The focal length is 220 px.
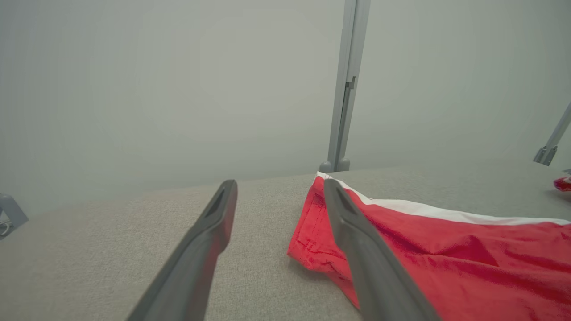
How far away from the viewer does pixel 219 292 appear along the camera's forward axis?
0.203 metres

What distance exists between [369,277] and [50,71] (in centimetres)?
72.4

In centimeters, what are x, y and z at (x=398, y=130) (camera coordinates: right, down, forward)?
(38.3, -13.3, 73.4)

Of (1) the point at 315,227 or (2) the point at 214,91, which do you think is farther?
(2) the point at 214,91

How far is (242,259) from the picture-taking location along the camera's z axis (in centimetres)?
23.6

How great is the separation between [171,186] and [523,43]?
4.014ft

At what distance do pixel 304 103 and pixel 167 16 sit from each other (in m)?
0.380

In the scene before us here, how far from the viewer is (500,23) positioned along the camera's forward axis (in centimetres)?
62.3

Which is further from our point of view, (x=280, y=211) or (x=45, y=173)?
(x=45, y=173)

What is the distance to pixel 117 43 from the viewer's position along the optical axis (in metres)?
0.465

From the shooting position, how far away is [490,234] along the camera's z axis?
0.718 ft

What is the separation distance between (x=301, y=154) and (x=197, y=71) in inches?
14.48

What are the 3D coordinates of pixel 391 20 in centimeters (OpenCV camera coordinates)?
(28.6, -40.3, 57.0)

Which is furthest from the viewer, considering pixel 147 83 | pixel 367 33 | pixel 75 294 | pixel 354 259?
pixel 367 33

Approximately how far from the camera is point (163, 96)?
533mm

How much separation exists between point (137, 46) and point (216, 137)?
0.888 ft

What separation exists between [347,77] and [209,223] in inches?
25.48

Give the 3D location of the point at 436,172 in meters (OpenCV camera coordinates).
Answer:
(0.302, 0.005, 0.427)

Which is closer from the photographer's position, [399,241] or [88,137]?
[399,241]

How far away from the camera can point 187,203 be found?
0.332 metres

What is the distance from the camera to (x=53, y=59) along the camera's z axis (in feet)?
1.468

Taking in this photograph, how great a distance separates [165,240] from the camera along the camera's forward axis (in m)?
0.261

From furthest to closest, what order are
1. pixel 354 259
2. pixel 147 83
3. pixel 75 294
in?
pixel 147 83, pixel 75 294, pixel 354 259
